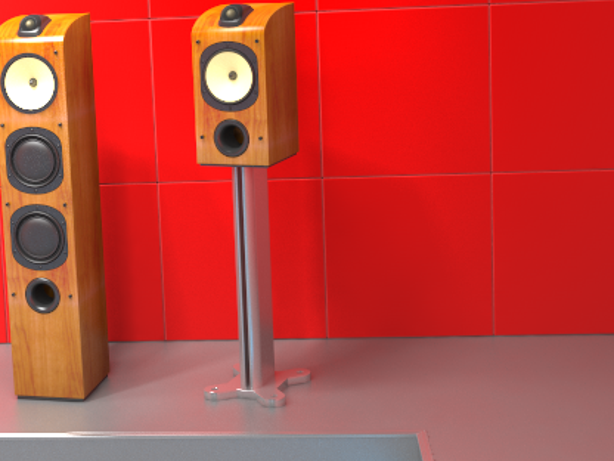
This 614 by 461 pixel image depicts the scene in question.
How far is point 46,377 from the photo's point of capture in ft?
11.7

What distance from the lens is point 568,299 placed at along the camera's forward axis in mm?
4063

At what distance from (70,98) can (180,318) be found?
37.1 inches

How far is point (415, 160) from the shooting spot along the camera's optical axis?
3965mm

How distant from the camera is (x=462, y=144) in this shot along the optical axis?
156 inches

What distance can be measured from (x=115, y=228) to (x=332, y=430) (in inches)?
41.6

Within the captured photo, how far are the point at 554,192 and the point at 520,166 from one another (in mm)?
128

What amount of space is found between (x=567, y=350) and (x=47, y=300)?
1510 mm

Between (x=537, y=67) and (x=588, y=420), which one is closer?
(x=588, y=420)

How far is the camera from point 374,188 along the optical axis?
398cm

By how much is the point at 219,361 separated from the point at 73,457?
2.23 ft

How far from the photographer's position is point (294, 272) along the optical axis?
4.04 meters

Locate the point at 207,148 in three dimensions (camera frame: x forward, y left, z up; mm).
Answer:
(3422, 261, 214)

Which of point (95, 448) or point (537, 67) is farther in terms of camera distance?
point (537, 67)

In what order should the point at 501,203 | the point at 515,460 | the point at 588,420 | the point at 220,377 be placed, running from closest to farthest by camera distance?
the point at 515,460 → the point at 588,420 → the point at 220,377 → the point at 501,203

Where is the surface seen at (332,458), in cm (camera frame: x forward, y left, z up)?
(333, -6, -56)

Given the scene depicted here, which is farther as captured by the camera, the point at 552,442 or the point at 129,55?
the point at 129,55

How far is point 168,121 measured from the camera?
155 inches

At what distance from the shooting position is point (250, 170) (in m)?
3.46

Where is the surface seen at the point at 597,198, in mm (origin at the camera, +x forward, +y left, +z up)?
(3995, -850, 98)

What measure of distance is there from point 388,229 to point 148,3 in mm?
994

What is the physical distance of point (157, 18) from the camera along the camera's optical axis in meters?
3.87

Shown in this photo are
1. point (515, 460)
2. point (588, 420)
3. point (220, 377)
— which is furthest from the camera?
point (220, 377)
